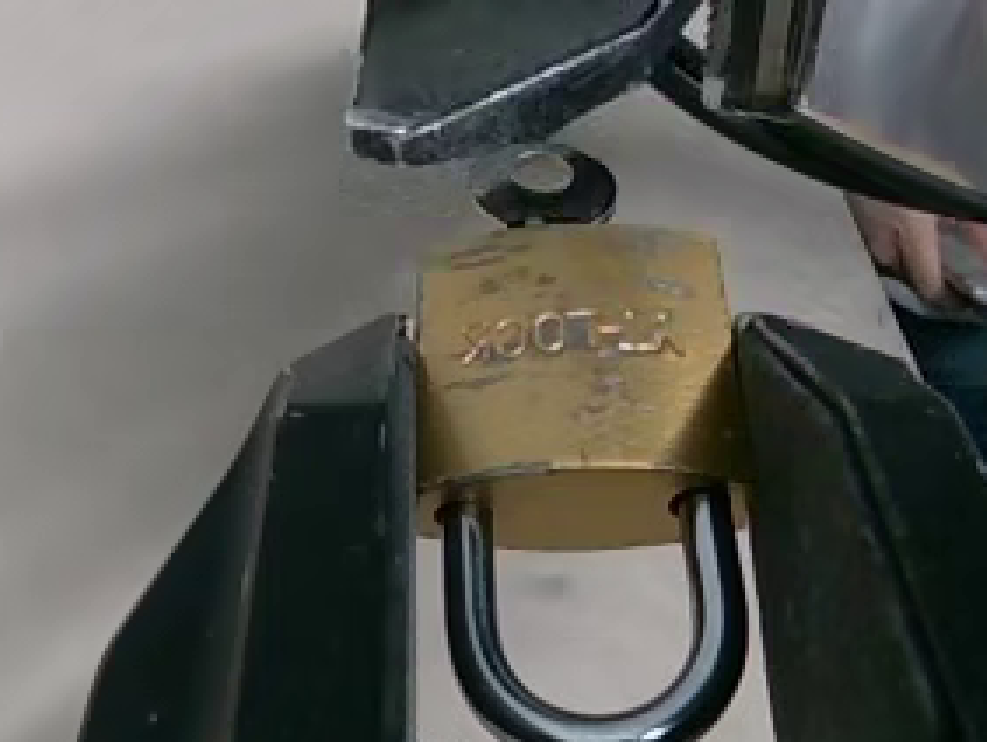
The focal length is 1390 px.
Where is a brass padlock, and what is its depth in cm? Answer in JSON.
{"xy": [579, 397], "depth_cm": 9.8}
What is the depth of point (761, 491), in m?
0.097
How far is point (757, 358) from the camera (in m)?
0.099
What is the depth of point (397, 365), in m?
0.094
